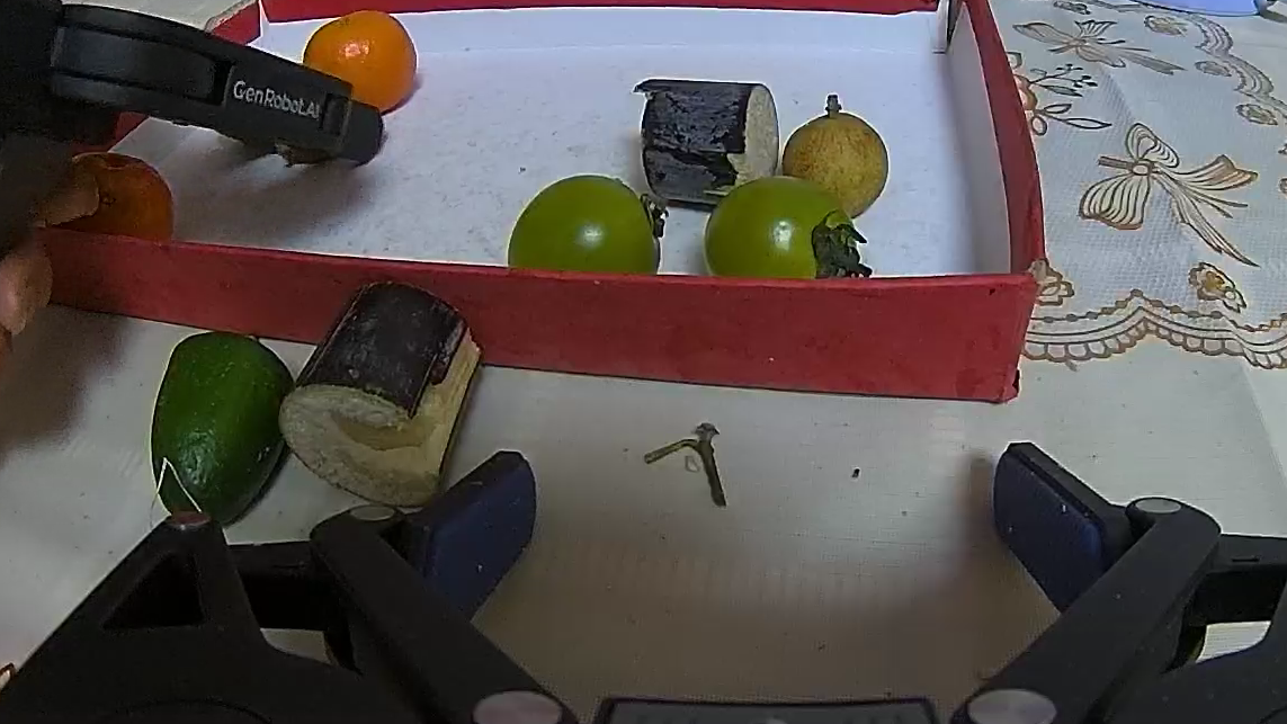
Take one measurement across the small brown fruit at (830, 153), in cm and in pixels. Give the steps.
Actual size ≈ 2.8 cm
Opposite edges: (801, 127), (878, 195)
Size in pixels = √((878 − 801)² + (195 − 127)²) = 103 px
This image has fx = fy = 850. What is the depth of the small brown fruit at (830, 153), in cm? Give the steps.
Distance = focal length × actual size / size in pixels = 850 × 2.8 / 103 = 23.1 cm
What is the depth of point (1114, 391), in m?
0.18
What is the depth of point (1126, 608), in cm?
6.9
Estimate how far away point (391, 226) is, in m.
0.23
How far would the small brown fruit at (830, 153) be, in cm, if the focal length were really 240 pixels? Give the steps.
Distance = focal length × actual size / size in pixels = 240 × 2.8 / 103 = 6.5 cm
